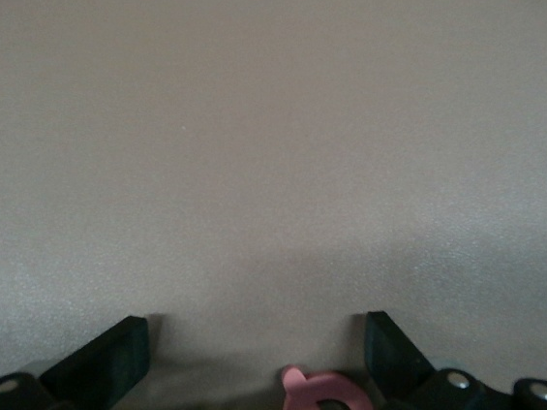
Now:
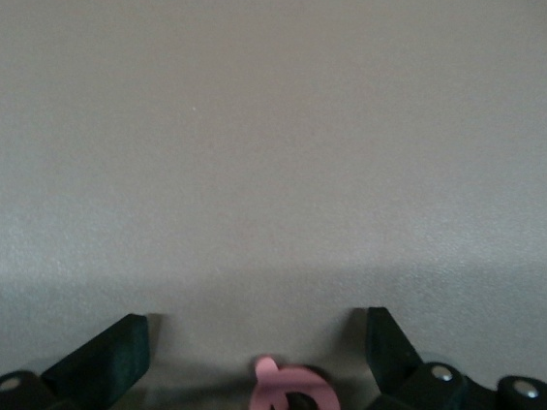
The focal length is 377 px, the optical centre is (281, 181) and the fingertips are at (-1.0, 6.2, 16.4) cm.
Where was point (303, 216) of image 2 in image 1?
[308, 220]
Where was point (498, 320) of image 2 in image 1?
[519, 296]
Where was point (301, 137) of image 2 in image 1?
[295, 140]
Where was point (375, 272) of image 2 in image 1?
[388, 266]
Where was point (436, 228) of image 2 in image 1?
[443, 212]
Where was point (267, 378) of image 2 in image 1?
[296, 389]
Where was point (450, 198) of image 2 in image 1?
[453, 180]
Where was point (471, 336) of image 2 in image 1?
[494, 316]
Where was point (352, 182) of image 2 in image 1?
[353, 178]
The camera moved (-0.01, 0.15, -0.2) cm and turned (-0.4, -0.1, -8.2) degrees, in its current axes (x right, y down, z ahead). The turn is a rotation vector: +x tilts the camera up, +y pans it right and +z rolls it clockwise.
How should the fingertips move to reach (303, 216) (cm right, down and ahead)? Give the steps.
Match in image 1: (308, 220)
Lens distortion: small
With the camera's turn undone = (308, 220) rotated by (0.4, 0.1, 8.2) degrees = (303, 221)
Disparity in y = 221 - 216 = 5 px, too small to triangulate
Depth ≈ 15.4 cm
Right of the camera = (x - centre x) · depth / focal length = (303 - 281) · 15.4 / 377 = 0.9 cm
Down from the camera = (y - centre y) · depth / focal length = (216 - 181) · 15.4 / 377 = 1.4 cm
Offset = (right, down, depth) - fingertips = (0.9, 1.4, 15.4) - (-1.0, 6.2, 16.4) = (1.9, -4.8, -1.0) cm
Between the fingers? no
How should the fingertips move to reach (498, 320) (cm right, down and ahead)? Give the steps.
Match in image 1: (519, 296)
Lens distortion: small
With the camera's turn undone = (519, 296) rotated by (0.4, 0.1, 8.2) degrees = (501, 326)
Disparity in y = 326 - 320 = 6 px, too small to triangulate
Depth ≈ 14.9 cm
Right of the camera ≈ 8.7 cm
Down from the camera ≈ 5.6 cm
Offset = (right, down, depth) - fingertips = (8.7, 5.6, 14.9) - (-1.0, 6.2, 16.4) = (9.7, -0.6, -1.5) cm
Between the fingers? no
